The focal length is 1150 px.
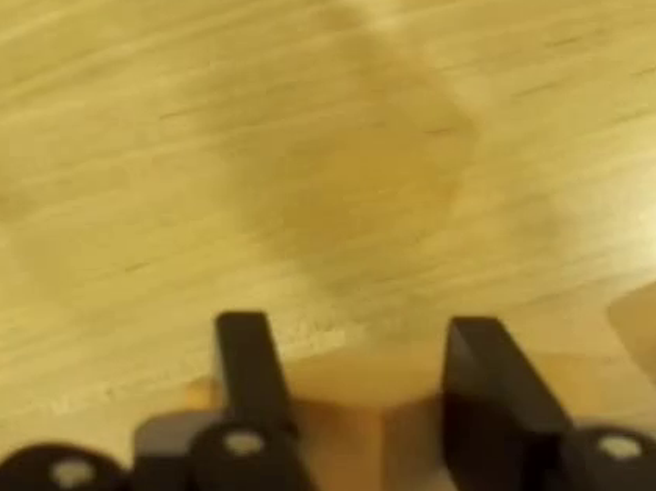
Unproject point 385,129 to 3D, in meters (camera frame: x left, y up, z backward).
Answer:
(-0.012, 0.025, -0.250)

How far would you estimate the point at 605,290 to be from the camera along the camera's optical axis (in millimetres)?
266

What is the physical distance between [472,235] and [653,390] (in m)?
0.058

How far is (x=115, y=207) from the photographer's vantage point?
0.260 metres

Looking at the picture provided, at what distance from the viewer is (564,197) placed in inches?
10.11

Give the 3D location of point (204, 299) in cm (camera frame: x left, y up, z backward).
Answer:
(2.9, -1.3, -27.0)

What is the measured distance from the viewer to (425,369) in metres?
0.177

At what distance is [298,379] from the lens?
168 mm

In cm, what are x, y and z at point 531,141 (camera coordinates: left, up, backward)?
(-4.2, 2.2, -25.1)

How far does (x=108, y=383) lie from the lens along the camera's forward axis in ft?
0.923

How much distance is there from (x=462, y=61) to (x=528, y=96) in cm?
1.6

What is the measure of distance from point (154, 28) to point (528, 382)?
12.7cm

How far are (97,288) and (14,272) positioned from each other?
2.0 centimetres

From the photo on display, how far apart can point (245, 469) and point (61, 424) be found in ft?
0.587

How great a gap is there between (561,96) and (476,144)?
0.019 metres

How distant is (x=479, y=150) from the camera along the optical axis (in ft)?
0.827

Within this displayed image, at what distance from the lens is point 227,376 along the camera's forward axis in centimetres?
14.5

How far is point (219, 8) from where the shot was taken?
239mm
